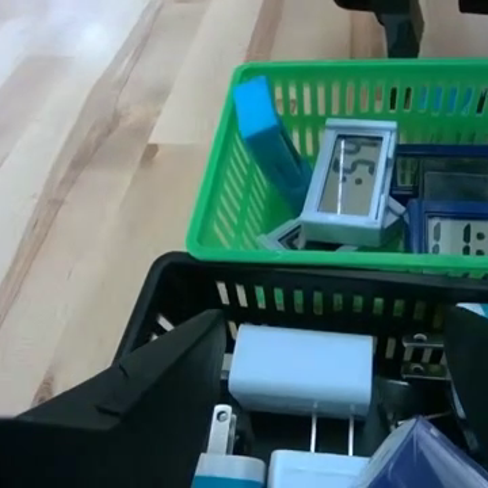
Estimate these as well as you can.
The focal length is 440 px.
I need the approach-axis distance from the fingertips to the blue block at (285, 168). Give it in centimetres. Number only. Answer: 9.5
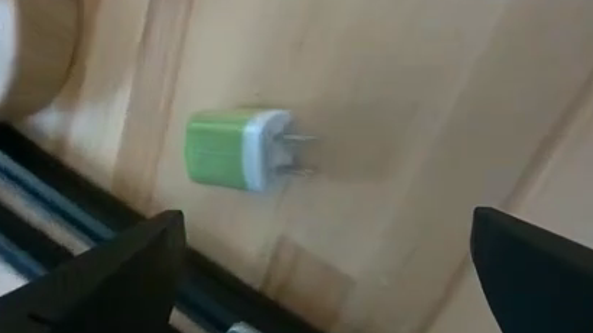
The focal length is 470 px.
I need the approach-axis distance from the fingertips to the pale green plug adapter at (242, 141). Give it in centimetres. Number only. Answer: 6.0
